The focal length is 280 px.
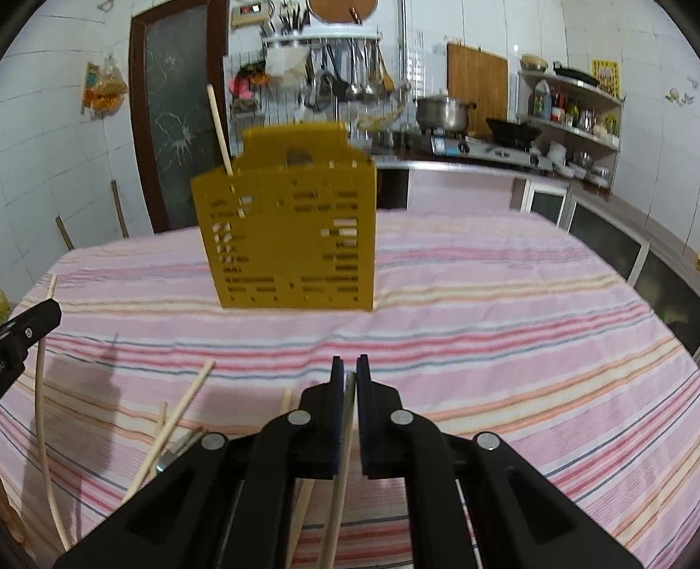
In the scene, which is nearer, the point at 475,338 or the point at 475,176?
the point at 475,338

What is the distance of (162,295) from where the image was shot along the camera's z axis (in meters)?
0.269

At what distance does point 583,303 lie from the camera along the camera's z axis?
0.240 metres

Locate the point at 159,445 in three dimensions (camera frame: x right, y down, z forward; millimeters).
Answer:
(-129, 108, 133)

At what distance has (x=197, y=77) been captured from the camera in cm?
102.8

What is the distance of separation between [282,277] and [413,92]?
4.827 ft

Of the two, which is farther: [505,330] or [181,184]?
[181,184]

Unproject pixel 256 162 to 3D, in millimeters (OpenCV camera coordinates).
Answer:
(-94, -124, 253)

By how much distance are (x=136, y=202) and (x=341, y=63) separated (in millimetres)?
1444

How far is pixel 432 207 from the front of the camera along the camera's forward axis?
1.080 m

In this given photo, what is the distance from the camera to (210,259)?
23.2 cm

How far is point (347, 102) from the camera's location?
1153mm

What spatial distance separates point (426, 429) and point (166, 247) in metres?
0.441

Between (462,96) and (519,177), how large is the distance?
0.656 m

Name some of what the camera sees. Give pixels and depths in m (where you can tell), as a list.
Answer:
- pot [443, 112]: 0.982 m
- fork [179, 451]
- yellow slotted utensil holder [293, 233]: 0.218 m

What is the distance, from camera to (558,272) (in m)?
0.295

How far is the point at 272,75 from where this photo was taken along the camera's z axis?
98.4 centimetres
